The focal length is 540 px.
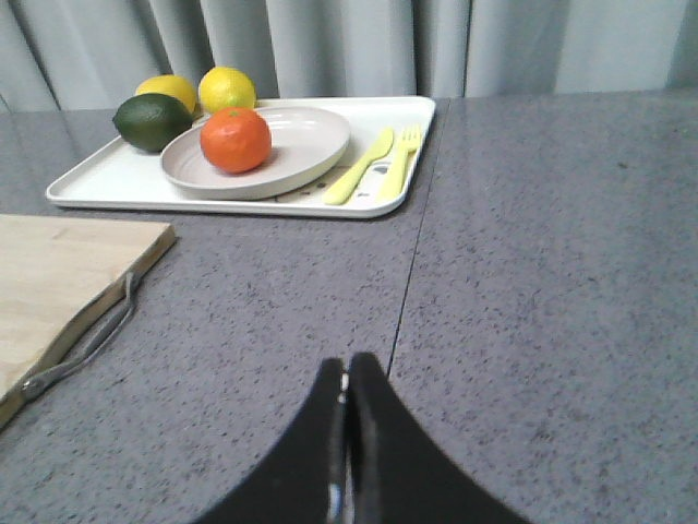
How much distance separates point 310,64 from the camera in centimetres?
73.2

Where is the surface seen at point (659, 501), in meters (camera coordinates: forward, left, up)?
(0.241, -0.140, -0.112)

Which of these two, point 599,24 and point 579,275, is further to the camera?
point 599,24

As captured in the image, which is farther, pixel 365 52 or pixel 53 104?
pixel 53 104

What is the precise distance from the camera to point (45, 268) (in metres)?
0.433

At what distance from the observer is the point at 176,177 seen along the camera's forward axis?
553mm

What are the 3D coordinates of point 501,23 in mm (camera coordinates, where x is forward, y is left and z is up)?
(629, -181, 262)

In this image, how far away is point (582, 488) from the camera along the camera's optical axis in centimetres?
25.0

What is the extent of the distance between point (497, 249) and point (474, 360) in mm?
118

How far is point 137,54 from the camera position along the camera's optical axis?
0.758 meters

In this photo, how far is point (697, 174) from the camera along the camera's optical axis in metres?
0.468

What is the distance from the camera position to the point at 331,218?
47.8 cm

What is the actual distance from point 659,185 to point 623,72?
242 mm

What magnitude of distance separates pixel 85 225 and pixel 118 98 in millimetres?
392

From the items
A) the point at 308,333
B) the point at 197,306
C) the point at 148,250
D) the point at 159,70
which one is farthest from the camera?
the point at 159,70

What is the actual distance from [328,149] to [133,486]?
1.273ft

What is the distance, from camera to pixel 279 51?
0.715 meters

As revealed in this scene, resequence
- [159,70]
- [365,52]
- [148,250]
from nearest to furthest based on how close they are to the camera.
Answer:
[148,250]
[365,52]
[159,70]

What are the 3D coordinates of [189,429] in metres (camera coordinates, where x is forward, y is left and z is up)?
(0.304, 0.088, -0.101)

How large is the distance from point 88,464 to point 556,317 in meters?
0.287

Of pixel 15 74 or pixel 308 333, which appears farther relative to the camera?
pixel 15 74

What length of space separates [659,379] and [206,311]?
0.945 ft

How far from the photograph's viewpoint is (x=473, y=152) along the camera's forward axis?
1.817 ft
